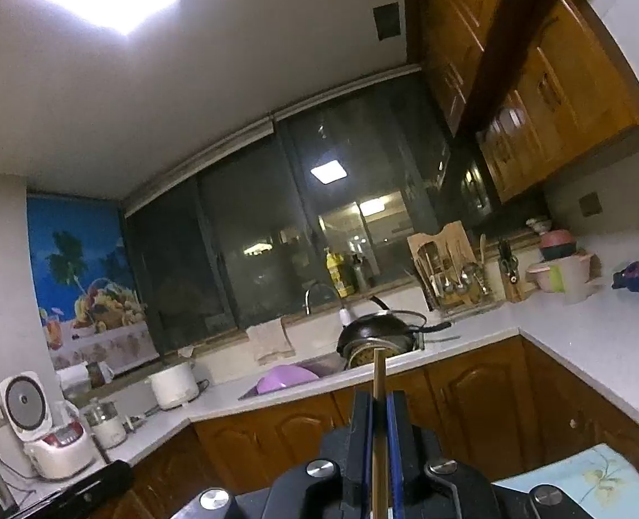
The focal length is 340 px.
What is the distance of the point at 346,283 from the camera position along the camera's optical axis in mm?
1717

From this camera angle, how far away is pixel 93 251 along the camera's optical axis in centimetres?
194.3

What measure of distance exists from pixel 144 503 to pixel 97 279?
147.5 cm

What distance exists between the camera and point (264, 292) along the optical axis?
6.691 feet

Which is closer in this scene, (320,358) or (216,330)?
(320,358)

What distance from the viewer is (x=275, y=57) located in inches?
60.83

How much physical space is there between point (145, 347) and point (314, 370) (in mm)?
1285

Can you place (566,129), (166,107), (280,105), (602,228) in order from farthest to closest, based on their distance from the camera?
1. (280,105)
2. (166,107)
3. (602,228)
4. (566,129)

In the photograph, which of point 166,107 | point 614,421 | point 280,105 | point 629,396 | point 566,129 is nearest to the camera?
point 629,396

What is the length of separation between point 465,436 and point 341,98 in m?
1.92

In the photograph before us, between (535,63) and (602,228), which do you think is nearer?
(535,63)

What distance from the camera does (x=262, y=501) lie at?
6.5cm

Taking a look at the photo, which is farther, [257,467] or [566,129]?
[257,467]

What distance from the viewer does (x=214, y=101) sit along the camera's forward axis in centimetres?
174.3

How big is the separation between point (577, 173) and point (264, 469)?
1.78 metres

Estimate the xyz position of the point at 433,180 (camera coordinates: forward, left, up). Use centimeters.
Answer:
(179.3, -61.0, 44.7)

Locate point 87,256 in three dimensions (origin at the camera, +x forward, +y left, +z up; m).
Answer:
(1.884, 1.528, 0.083)

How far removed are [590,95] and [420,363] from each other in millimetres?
982

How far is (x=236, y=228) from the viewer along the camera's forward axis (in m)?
2.12

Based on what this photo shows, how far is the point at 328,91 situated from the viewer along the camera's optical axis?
1.95 m

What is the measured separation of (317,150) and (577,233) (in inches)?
59.01

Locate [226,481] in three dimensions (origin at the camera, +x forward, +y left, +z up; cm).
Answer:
(132.0, 47.7, -99.7)

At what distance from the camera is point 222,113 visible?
1.87 meters
